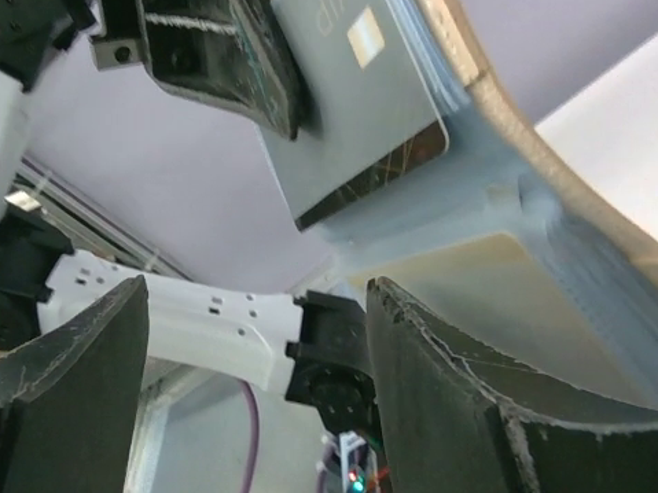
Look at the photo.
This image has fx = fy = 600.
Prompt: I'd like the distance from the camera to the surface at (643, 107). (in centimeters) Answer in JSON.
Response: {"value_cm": 56.7}

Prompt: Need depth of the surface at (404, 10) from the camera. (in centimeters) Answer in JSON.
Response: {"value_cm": 10.7}

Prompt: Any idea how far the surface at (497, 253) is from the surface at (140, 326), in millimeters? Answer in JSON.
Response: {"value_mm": 77}

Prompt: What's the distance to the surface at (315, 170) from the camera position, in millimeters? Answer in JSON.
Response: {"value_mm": 157}

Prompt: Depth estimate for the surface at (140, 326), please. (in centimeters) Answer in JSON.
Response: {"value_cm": 12.8}

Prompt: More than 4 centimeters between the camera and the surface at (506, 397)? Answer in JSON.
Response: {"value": true}

